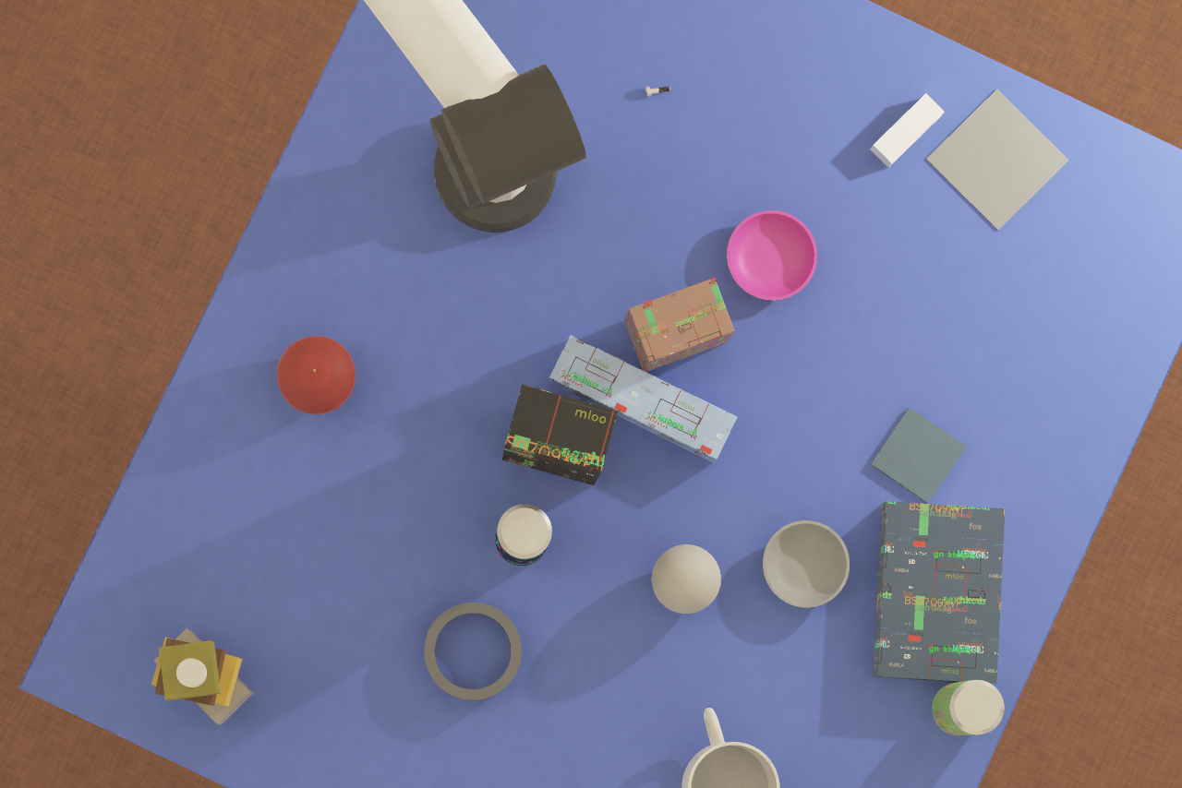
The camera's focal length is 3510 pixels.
1. Checking: how far is the can at (968, 708) from my camera right now, in feet? Roughly is fine.
11 feet
2. Checking: how far is the surface at (519, 103) from my camera right now, in feet? Roughly is fine.
10 feet
3. Checking: how far is the block at (907, 130) from my camera right now, in feet? Roughly is fine.
12 feet
4. Checking: how far is the surface at (689, 301) from my camera right now, in feet? Roughly is fine.
11 feet
